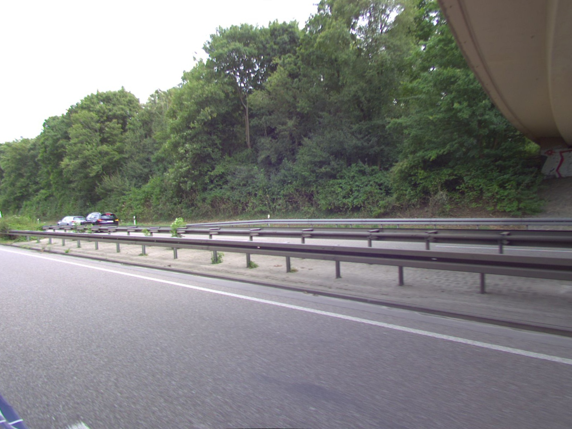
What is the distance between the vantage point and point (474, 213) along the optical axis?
70.5ft

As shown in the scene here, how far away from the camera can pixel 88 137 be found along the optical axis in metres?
52.5

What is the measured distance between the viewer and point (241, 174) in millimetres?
34650

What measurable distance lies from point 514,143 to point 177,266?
19.4m

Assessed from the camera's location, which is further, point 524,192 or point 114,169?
point 114,169

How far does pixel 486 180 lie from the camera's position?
21033 mm

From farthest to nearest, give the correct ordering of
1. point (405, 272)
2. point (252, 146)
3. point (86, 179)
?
1. point (86, 179)
2. point (252, 146)
3. point (405, 272)

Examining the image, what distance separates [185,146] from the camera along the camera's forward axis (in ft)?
114

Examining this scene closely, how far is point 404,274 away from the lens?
737 centimetres

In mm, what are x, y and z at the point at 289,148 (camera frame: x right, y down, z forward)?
(303, -5926, 32870)

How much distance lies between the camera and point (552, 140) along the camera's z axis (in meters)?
23.0

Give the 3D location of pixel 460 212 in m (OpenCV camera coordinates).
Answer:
(10.56, -0.15, 22.15)

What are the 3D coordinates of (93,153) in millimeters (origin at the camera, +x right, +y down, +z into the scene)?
(-28970, -8882, 52257)

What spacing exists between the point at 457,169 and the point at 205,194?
24.6m

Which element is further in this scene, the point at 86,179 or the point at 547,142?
the point at 86,179

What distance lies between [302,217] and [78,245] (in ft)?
55.5

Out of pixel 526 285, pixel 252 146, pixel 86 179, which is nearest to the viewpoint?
pixel 526 285

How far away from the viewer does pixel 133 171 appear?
50334mm

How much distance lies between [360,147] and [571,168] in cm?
1267

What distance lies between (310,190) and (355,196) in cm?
401

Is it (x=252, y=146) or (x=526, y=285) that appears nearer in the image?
(x=526, y=285)

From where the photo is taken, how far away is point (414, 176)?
24283mm

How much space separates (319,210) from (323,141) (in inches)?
215
